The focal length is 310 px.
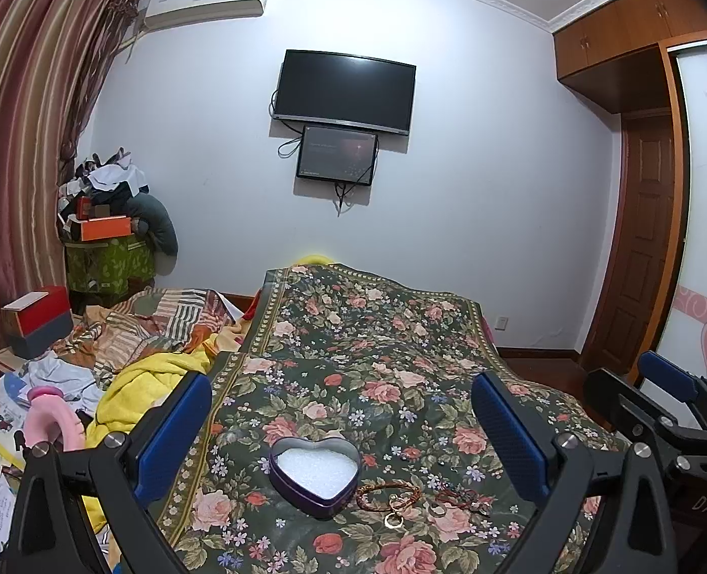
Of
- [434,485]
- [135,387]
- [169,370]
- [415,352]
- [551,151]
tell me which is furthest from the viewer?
[551,151]

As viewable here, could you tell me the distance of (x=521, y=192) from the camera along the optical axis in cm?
168.6

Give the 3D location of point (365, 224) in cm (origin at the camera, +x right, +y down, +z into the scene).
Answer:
(6.7, -34.8, 170.1)

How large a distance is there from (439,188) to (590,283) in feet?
4.864

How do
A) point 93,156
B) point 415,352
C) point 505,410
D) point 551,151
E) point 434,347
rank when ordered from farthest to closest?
point 551,151 > point 93,156 > point 434,347 > point 415,352 > point 505,410

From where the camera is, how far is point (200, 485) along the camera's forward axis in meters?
0.272

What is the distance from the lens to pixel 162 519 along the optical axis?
0.718ft

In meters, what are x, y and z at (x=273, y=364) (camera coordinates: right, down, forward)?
(-0.133, 0.131, 0.498)

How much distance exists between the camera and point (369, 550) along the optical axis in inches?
8.48

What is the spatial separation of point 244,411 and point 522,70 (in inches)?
91.21

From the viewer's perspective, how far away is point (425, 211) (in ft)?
5.565

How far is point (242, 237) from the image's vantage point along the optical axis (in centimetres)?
167.4

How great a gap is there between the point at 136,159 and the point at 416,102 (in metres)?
1.729

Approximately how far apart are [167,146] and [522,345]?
272.5 cm

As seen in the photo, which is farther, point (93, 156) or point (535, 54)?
point (535, 54)

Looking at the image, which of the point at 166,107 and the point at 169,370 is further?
the point at 166,107

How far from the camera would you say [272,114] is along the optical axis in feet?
4.731

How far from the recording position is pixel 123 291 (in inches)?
49.70

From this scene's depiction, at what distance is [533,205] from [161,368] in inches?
81.35

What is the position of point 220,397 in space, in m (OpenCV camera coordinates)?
(-0.194, 0.163, 0.404)

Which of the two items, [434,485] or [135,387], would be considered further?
[135,387]

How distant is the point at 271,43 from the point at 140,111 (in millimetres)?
931

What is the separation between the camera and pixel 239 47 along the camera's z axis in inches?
52.76
